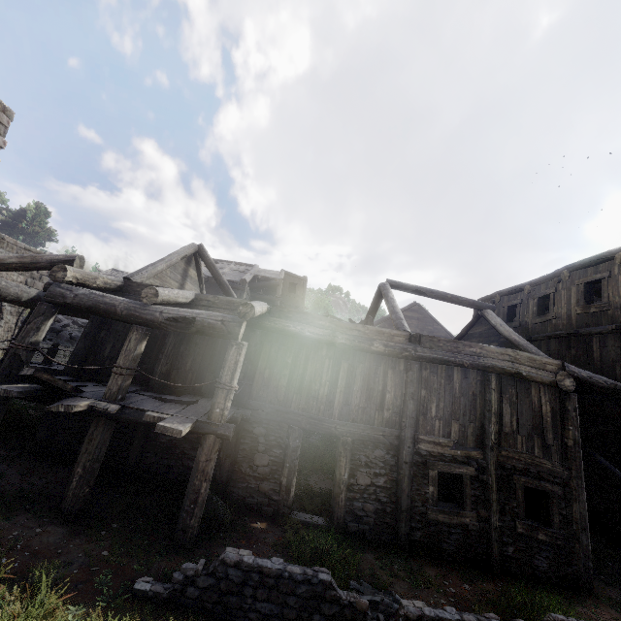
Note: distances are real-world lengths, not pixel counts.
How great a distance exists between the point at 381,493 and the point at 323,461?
4713 millimetres

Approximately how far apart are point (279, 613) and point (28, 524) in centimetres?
482

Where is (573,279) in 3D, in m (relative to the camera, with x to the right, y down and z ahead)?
(10.92, -1.27, 12.87)

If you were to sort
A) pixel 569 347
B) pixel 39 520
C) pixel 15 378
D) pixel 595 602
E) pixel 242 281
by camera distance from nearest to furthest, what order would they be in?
pixel 39 520 → pixel 15 378 → pixel 595 602 → pixel 569 347 → pixel 242 281

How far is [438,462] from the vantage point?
8.64m

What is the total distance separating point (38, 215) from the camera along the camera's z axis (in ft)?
183

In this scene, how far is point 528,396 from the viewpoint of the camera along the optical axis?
30.4ft

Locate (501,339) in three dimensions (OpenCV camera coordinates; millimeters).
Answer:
(7714, 1158, 12562)

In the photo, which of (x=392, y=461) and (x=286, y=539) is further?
(x=392, y=461)

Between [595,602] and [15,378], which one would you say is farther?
[595,602]

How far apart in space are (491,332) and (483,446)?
6.09 m

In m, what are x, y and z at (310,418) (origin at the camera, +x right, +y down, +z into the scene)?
(0.01, 3.06, 8.79)

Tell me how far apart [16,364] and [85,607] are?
5056mm

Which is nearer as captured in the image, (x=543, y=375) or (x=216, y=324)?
(x=216, y=324)

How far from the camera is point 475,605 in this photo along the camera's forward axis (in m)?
6.49

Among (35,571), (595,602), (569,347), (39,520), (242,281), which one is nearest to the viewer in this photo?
(35,571)

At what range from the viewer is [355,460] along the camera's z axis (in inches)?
339

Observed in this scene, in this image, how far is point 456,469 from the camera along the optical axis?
8617 mm

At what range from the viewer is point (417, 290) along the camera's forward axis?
1466 cm

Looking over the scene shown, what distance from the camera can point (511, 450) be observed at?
8844 millimetres

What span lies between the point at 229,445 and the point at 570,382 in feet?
33.1

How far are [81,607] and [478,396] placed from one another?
31.7ft

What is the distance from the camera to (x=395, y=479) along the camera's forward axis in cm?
854
